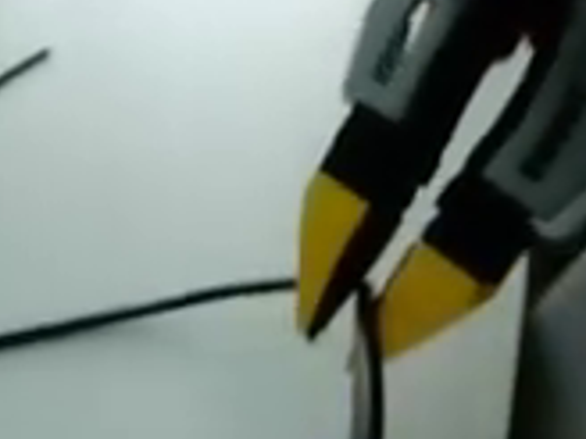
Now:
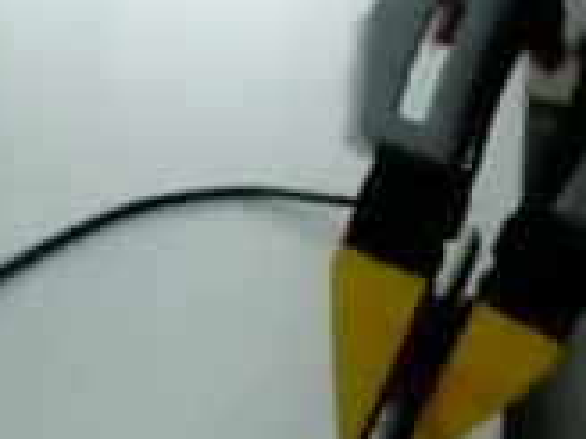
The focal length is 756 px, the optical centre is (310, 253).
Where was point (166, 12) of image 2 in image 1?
[186, 33]
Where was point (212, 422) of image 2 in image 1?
[224, 436]
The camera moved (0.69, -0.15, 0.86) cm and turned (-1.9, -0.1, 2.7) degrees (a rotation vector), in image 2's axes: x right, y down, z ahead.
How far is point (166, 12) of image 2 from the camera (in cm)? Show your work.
Match in image 1: (186, 33)
Lens distortion: too large to triangulate
Depth ~ 54.9 cm
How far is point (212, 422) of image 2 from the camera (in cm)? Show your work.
Match in image 1: (224, 436)
Lens distortion: small
Without the rotation = (224, 436) rotated by (1.9, 0.1, -2.7) degrees = (234, 413)
Shift in x = 234 - 212 = 22 px
Pixels from centre = 234 - 310 = -76 px
Depth = (focal length * move right - pixels from centre * move ahead) / shift = (756 * 0.69 - (-76) * 0.86) / 22 = (521.64 - (-65.36)) / 22 = 587 / 22 = 26.7 cm
